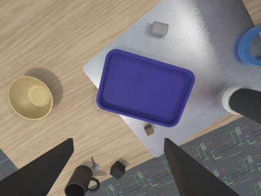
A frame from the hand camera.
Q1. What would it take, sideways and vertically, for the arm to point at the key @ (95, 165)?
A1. left 11.4 centimetres, then down 27.5 centimetres

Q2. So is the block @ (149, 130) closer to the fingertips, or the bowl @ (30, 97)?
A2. the block

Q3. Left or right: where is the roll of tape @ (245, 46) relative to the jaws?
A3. right

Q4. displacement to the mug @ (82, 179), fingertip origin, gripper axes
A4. left 14.2 centimetres, then down 28.3 centimetres, then forward 25.9 centimetres

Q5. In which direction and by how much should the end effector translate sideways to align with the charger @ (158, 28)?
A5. right 8.5 centimetres

